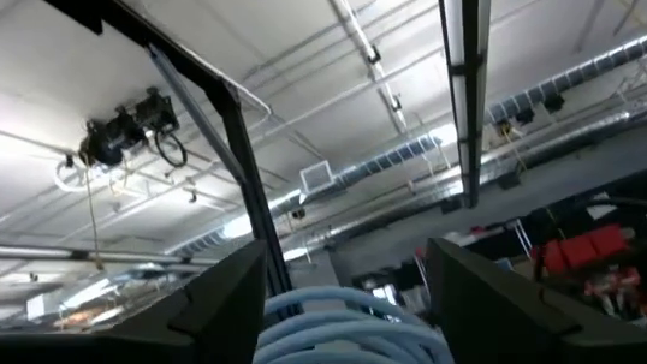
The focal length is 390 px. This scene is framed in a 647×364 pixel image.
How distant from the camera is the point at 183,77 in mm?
805

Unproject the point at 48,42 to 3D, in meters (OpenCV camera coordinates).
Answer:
(-1.444, -0.733, 1.965)

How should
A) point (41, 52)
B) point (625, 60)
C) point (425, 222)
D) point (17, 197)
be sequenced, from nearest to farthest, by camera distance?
1. point (41, 52)
2. point (17, 197)
3. point (625, 60)
4. point (425, 222)

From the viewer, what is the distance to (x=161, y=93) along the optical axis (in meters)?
2.524

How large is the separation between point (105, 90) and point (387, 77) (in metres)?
2.078

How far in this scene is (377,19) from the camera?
262.9cm

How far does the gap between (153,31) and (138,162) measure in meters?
2.836

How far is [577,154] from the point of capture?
488.5 centimetres

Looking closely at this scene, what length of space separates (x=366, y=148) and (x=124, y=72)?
2.562m

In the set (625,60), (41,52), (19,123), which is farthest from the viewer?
(625,60)

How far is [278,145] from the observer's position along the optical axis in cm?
371.0

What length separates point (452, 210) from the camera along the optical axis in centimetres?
520.7

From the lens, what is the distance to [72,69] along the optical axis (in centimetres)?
215.9

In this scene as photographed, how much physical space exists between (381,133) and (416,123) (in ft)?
1.210

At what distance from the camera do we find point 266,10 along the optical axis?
229.0cm

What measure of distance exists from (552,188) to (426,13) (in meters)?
3.250

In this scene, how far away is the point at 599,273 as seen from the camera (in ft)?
7.057

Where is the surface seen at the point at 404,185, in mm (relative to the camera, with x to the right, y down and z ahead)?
(1032, 47, 5023)

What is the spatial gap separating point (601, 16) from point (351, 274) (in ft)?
12.584

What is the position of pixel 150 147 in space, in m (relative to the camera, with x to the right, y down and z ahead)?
(-1.214, -0.245, 2.670)

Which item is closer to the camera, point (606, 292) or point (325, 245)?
point (606, 292)

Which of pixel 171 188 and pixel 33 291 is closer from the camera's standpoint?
pixel 171 188

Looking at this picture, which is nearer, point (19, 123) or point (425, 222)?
point (19, 123)
